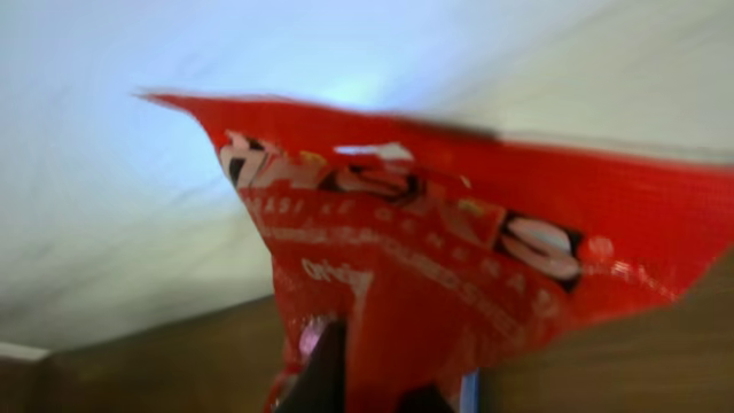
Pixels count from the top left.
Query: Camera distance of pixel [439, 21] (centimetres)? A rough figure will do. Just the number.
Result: 14
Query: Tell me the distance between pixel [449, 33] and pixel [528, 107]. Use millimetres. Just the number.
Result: 56
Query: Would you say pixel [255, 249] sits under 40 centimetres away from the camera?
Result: Yes
